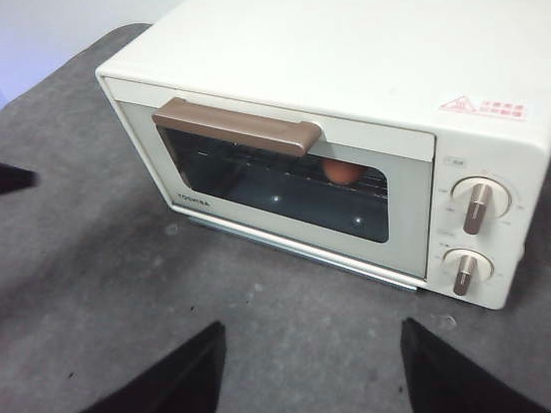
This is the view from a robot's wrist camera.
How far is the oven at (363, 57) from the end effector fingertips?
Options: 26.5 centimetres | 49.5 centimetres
26.5 centimetres
